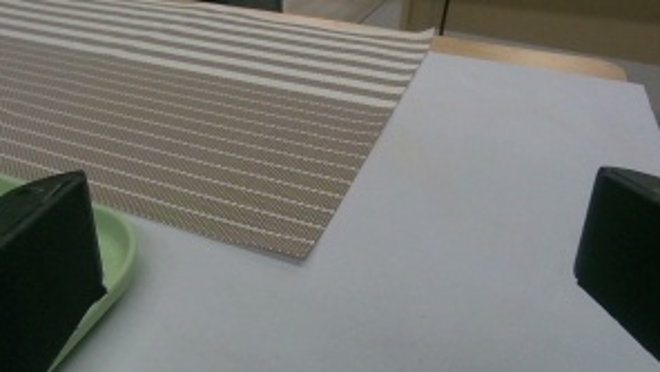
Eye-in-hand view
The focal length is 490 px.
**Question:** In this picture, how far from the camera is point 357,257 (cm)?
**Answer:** 21.0 cm

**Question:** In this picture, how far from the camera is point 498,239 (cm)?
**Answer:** 22.3 cm

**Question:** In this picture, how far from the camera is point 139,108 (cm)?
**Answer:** 30.8 cm

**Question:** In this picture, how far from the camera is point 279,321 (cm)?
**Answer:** 18.0 cm

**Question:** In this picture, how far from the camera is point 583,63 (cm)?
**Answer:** 44.8 cm

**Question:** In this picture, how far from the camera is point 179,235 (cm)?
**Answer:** 21.6 cm

